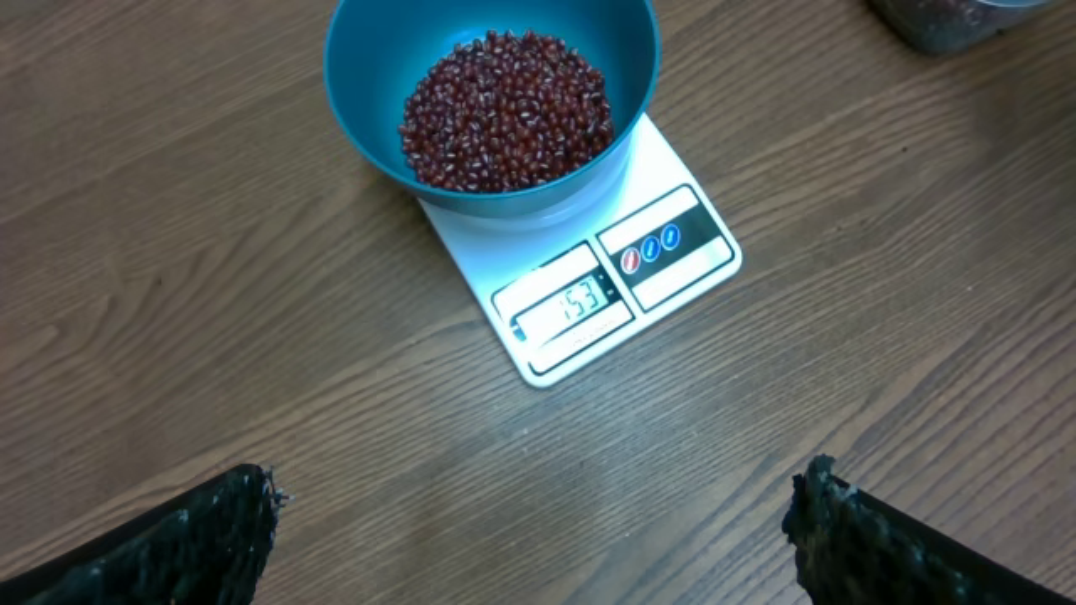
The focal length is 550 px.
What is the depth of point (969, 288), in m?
0.335
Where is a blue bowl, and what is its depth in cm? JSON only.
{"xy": [390, 34], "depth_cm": 30.7}
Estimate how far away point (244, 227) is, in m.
0.361
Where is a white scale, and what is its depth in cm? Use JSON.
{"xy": [580, 269], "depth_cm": 32.5}
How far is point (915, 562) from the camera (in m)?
0.067
